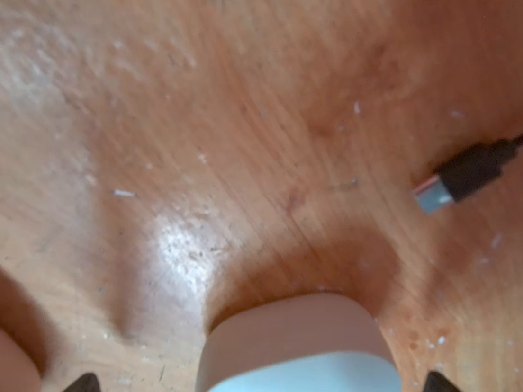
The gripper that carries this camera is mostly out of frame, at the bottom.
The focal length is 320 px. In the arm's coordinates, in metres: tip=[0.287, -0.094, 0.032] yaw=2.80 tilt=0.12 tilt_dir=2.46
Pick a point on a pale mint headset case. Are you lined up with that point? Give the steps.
Pale mint headset case: at (295, 390)
Spot straight below the gripper: (259, 388)
Error right in the picture ≈ 0.009 m
Error up in the picture ≈ 0.011 m
Picture right, in the arm's axes = (cos(yaw), sin(yaw)) = (cos(2.80), sin(2.80)) = (-0.942, 0.335)
Picture up, in the arm's axes = (-sin(yaw), cos(yaw)) = (-0.335, -0.942)
Move = error right · picture right + error up · picture up = 0.009 · (-0.942, 0.335) + 0.011 · (-0.335, -0.942) = (-0.012, -0.007) m
Target = tip + move = (0.287, -0.094) + (-0.012, -0.007) = (0.275, -0.101) m
Length of the move = √((-0.012)² + (-0.007)²) = 0.014 m
Lined up (within 0.02 m)? 0.014 < 0.02, so yes
